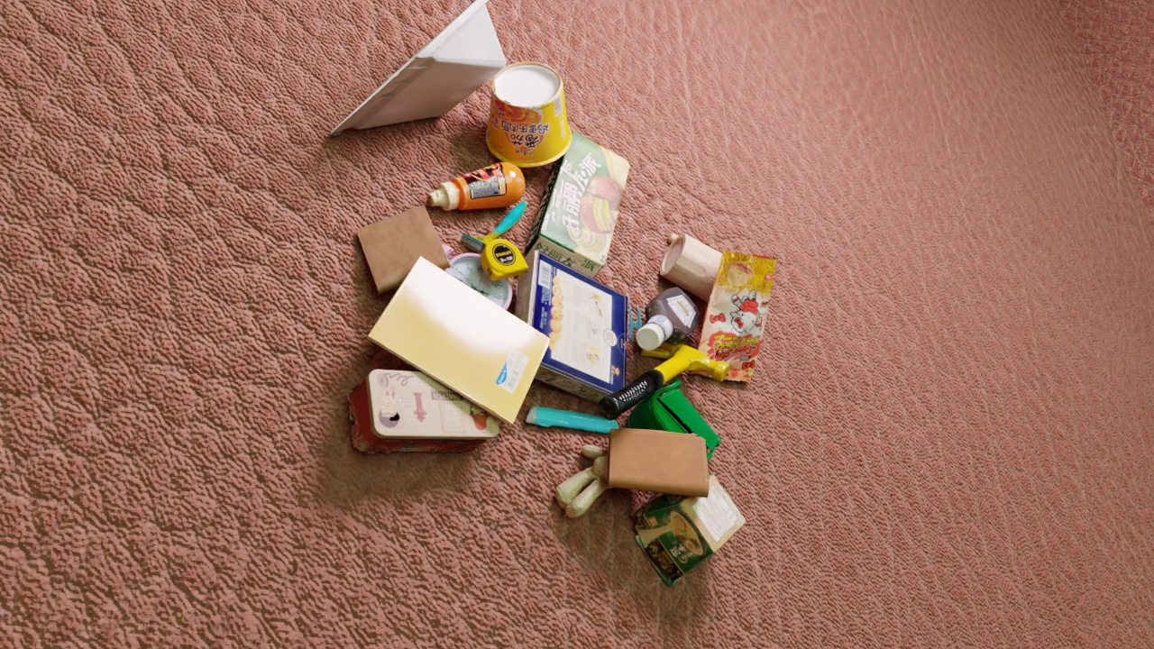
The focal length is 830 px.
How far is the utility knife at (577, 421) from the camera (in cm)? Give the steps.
Opposite edges: (526, 415), (618, 427)
Real size parallel to the image plane ≈ 13.0 cm
Size in the image = sqrt((618 - 526)^2 + (427 - 415)^2) = 93 px
Depth = focal length * real size / size in the image = 830 * 13.0 / 93 = 116.0 cm
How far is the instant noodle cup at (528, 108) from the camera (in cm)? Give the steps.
Opposite edges: (528, 61), (528, 167)
Real size parallel to the image plane ≈ 16.5 cm
Size in the image = 167 - 61 = 106 px
Depth = focal length * real size / size in the image = 830 * 16.5 / 106 = 129.2 cm
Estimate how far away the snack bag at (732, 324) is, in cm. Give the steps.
Opposite edges: (755, 256), (726, 379)
Real size parallel to the image plane ≈ 20.2 cm
Size in the image = sqrt((755 - 726)^2 + (379 - 256)^2) = 126 px
Depth = focal length * real size / size in the image = 830 * 20.2 / 126 = 133.1 cm
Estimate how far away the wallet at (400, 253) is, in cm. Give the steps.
Opposite edges: (366, 262), (437, 235)
Real size parallel to the image plane ≈ 10.2 cm
Size in the image = sqrt((437 - 366)^2 + (262 - 235)^2) = 76 px
Depth = focal length * real size / size in the image = 830 * 10.2 / 76 = 111.4 cm
